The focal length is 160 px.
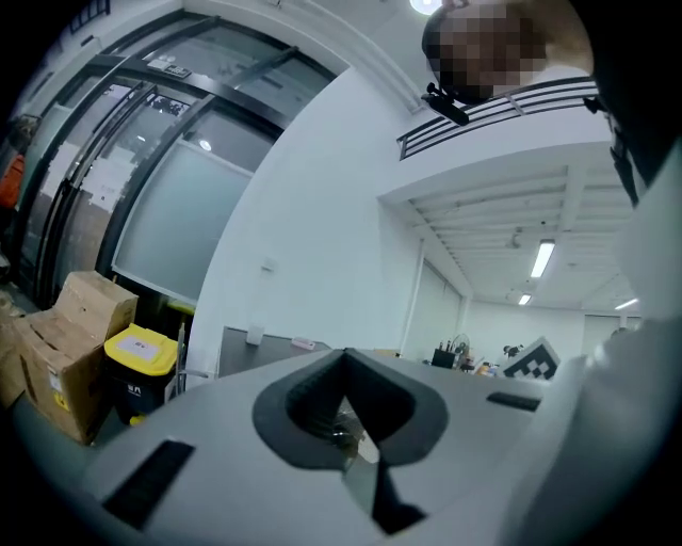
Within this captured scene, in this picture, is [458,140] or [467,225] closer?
[458,140]

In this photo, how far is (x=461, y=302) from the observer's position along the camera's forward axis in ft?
14.950

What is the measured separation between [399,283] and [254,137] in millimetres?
2281

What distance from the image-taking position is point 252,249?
0.983 metres

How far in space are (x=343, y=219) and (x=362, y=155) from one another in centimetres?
85.6

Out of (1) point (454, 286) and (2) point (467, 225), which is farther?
(1) point (454, 286)

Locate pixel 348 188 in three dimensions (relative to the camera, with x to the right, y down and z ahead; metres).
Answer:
(0.041, -0.819, 1.452)

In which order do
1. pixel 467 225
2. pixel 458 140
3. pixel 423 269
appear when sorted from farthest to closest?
1. pixel 423 269
2. pixel 467 225
3. pixel 458 140

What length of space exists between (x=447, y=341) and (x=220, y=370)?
5.058m

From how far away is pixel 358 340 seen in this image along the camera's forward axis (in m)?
1.588

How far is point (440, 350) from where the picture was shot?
246.7 centimetres

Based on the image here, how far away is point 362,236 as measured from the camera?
1579 millimetres

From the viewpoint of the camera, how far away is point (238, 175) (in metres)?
1.102

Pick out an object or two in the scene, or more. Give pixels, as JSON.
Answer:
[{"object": "yellow bin", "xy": [140, 367]}]

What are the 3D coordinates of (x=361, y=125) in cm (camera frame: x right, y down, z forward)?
(20.5, -178.0, 152.8)

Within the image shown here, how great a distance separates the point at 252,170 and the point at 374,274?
5.158ft

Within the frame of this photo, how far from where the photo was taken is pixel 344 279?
4.772 ft

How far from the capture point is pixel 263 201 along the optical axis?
3.308ft
